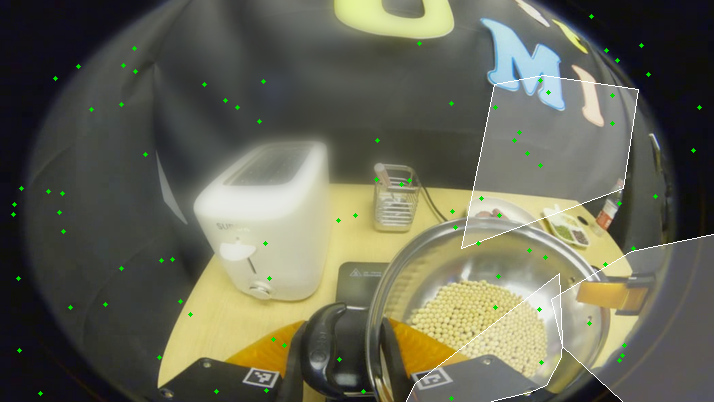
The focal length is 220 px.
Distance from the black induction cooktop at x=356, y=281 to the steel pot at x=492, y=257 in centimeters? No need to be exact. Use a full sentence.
The segment joining the steel pot at x=492, y=257 and the black induction cooktop at x=356, y=281 has a length of 17 centimetres.
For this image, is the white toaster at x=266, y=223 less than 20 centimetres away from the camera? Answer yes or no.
Yes
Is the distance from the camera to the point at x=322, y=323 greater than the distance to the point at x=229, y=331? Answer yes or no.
No
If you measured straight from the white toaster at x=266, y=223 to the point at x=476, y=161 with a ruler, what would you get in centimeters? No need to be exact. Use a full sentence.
The distance of the white toaster at x=266, y=223 from the point at x=476, y=161 is about 62 centimetres.
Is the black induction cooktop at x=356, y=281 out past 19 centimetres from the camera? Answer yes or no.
Yes
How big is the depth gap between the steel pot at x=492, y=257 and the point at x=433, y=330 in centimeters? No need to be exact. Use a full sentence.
Compared with the point at x=433, y=330, the steel pot at x=492, y=257 is farther from the lens by 6 centimetres.
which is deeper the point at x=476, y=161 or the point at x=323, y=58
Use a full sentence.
Of the point at x=476, y=161 and the point at x=323, y=58, the one farther from the camera is the point at x=476, y=161.
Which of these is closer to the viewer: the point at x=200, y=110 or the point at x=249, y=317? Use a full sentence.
Of the point at x=200, y=110 and the point at x=249, y=317, nearest the camera position is the point at x=249, y=317.
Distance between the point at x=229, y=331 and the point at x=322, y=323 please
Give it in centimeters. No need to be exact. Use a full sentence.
A straight line from the point at x=229, y=331 to the point at x=322, y=323 would be 20 centimetres long.
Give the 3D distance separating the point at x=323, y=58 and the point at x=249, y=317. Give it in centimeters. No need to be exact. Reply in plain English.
Straight-line distance, the point at x=323, y=58 to the point at x=249, y=317: 59 centimetres.
